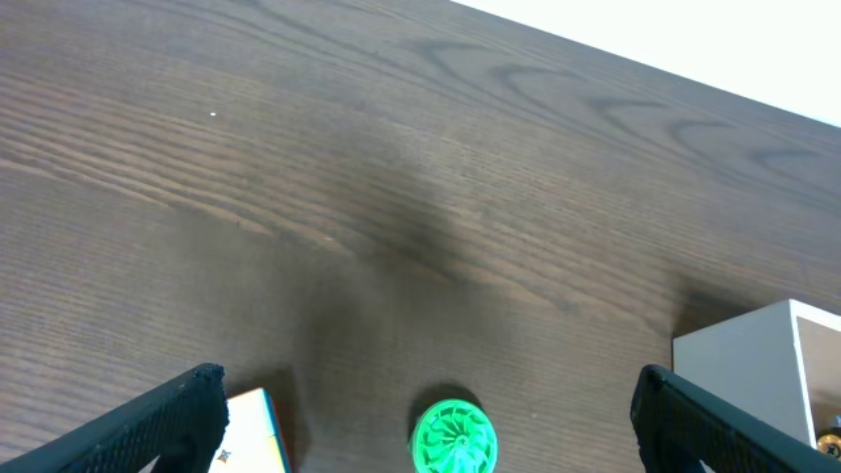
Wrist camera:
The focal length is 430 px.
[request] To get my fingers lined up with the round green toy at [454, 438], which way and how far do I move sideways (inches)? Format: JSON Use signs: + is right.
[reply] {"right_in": 0.7}
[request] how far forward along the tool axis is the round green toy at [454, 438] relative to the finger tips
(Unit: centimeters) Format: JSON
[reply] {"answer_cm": 10.4}
